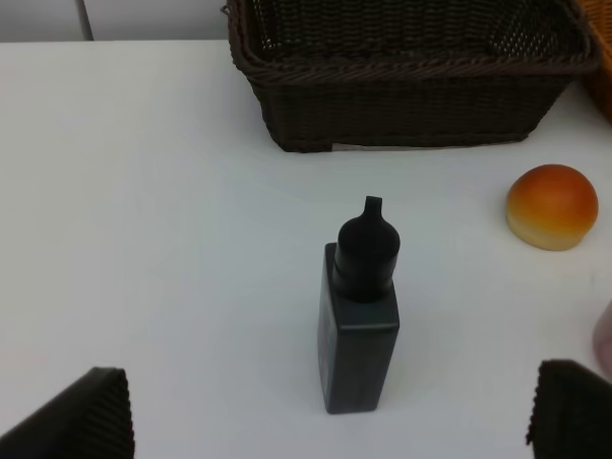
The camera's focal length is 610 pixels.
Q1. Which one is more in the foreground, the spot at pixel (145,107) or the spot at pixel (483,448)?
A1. the spot at pixel (483,448)

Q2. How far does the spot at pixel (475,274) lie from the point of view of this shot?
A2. 45.9 centimetres

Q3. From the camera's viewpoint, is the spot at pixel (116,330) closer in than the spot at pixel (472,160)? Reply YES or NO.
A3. YES

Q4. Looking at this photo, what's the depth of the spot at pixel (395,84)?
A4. 46.6 centimetres

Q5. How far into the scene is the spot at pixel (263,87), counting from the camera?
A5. 45.9 centimetres

